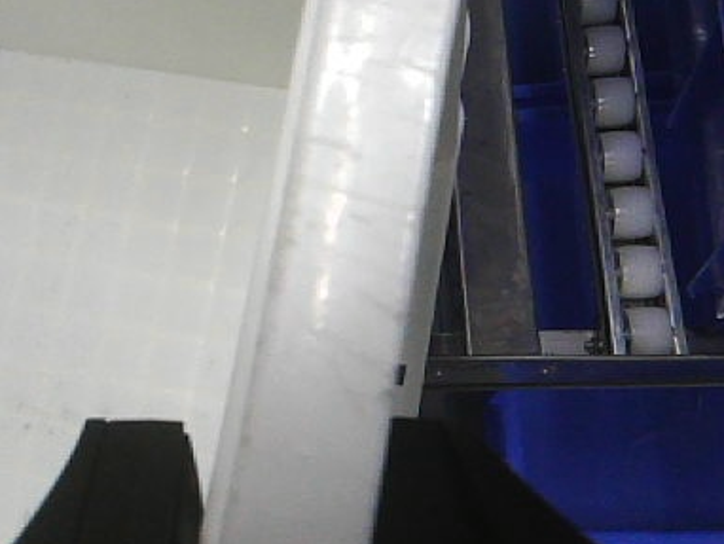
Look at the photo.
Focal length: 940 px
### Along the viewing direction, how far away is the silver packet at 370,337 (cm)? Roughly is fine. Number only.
silver packet not found

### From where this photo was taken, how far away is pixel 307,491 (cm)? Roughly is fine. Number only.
9

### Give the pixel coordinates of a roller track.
607,133

